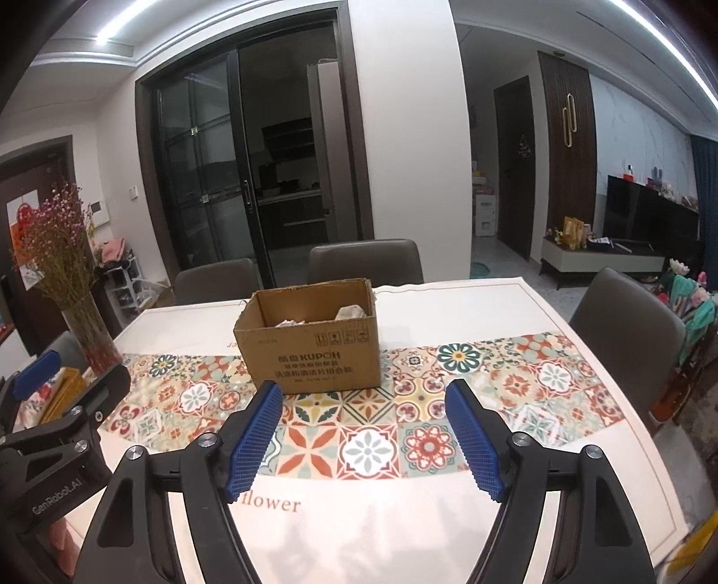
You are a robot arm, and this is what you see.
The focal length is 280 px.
the camera and pixel (x=540, y=113) less than 1 metre apart?

no

From the camera, how far is pixel (x=360, y=353)? Tell me briefly.

Estimated at 0.436 metres.

Could you estimate how far pixel (x=227, y=453) is from the camera? Tell me briefly.

About 0.071 metres.

From this vantage point, how far off is pixel (x=442, y=355)? Tell me briefly.

Estimated at 0.539 metres.

Order pixel (x=523, y=178) and pixel (x=185, y=461) by distance to the camera: which is closest? Tell me briefly.

I'd say pixel (x=185, y=461).

Let me check the distance from pixel (x=185, y=461) to pixel (x=135, y=403). Tell me briefly.

I get 0.653 metres.

Find the depth of pixel (x=135, y=403). Tell me briefly.

0.460 metres from the camera.

Report the point-to-point distance between pixel (x=442, y=355) and pixel (x=360, y=353). Tell me briefly.

It's about 0.195 metres.

